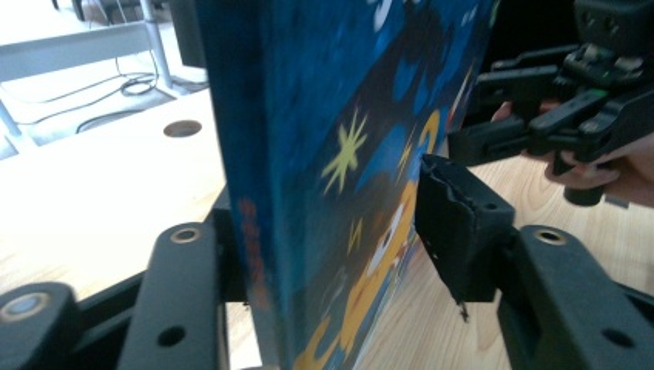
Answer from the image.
What's the distance to the spot at pixel <110, 77> from the camera position, in cm? Roughly is fine. Spell it out. -> Two hundred ten centimetres.
i need the depth for the spot at pixel <156, 142>
(Unit: cm) Roughly is fine. Spell it out. -> Forty-two centimetres.
Give an estimate of the distance between the spot at pixel <198, 62> and the spot at pixel <630, 148>. (Unit: cm) Roughly is fine. Spell it out. -> Two hundred eleven centimetres.
whats closer to the camera the spot at pixel <645, 190> or the spot at pixel <198, 62> -> The spot at pixel <645, 190>.
Which is nearer to the camera, would you say: the spot at pixel <552, 134> or the spot at pixel <36, 238>? -> The spot at pixel <552, 134>.
What is the depth value of the spot at pixel <630, 148>, in cm? Roughly is fine. Spell it out. -> Twenty-one centimetres.
